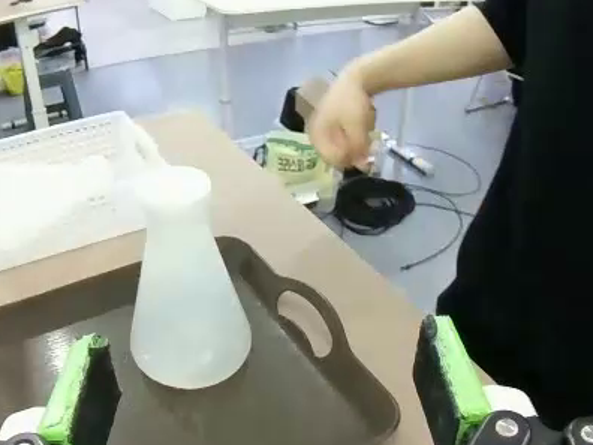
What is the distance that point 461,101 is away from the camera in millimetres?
3277

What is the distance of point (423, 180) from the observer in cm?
243.7

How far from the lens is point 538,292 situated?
1.543 feet

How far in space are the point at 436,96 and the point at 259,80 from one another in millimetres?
1197

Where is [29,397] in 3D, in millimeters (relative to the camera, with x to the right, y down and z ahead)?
(-223, 150, 404)

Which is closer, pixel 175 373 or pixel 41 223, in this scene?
pixel 175 373

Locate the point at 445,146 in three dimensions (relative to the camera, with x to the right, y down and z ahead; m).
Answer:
(0.776, -0.392, 2.732)

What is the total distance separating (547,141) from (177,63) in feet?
12.945

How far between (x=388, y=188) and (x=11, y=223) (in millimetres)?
1803

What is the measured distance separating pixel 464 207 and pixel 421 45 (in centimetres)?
181.3

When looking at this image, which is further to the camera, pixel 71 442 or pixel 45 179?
pixel 45 179

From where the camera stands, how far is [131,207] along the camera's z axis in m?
0.598

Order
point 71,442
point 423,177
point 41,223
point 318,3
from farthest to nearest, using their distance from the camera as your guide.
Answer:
point 423,177
point 318,3
point 41,223
point 71,442

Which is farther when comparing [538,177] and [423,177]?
[423,177]

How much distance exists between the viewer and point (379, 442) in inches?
14.90

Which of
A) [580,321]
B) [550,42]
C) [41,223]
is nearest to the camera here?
[550,42]

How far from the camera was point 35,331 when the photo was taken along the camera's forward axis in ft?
1.527

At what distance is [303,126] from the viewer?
2326 mm

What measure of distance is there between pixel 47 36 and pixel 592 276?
465.8cm

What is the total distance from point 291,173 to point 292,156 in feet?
0.221

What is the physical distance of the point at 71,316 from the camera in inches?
19.06

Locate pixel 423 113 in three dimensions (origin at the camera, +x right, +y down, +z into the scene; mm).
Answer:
(748, -636, 3092)

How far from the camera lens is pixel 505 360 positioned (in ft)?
1.740
